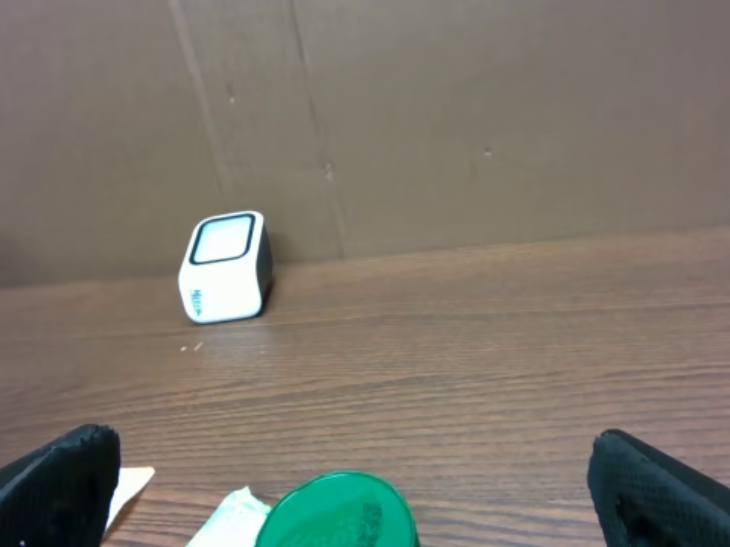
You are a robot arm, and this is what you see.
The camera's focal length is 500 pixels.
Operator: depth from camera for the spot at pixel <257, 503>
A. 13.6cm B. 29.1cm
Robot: B
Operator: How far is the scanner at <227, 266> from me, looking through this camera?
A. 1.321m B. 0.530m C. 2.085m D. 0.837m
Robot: B
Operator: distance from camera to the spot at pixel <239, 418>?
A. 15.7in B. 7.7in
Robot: A
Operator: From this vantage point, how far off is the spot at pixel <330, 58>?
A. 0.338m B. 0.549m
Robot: B
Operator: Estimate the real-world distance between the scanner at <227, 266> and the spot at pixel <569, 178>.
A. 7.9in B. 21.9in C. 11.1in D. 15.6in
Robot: D
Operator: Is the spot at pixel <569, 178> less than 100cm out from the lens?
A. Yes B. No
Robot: A
